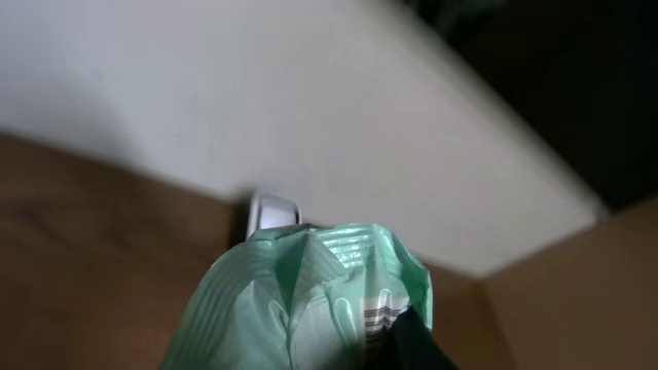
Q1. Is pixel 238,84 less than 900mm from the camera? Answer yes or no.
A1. yes

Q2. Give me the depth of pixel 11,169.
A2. 375mm.

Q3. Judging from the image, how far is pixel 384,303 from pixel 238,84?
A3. Around 376mm.

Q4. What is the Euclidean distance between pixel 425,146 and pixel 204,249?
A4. About 370mm apart.

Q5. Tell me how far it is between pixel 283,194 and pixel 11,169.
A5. I get 343mm.

